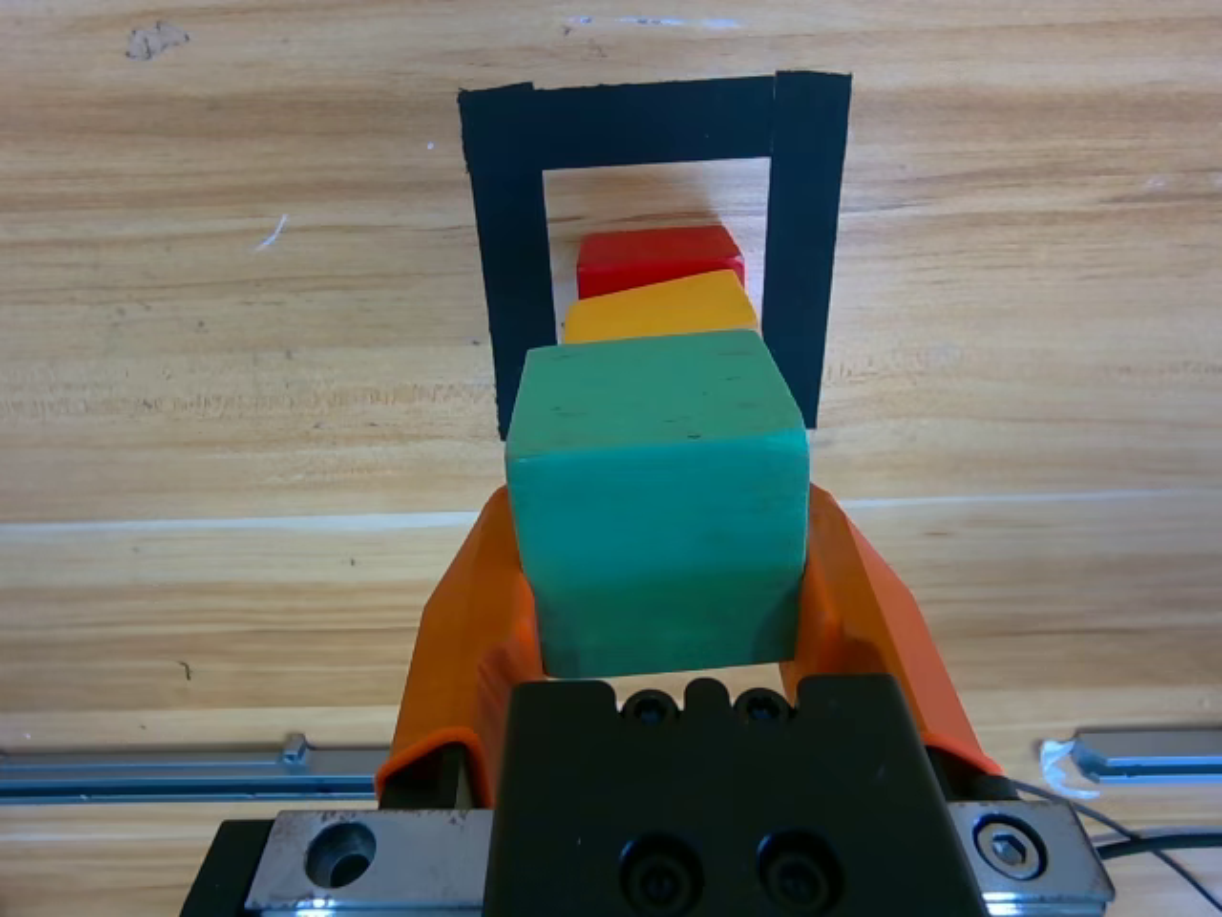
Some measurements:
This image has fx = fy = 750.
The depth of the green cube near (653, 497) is 0.110 meters.
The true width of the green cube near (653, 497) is 0.043 meters.
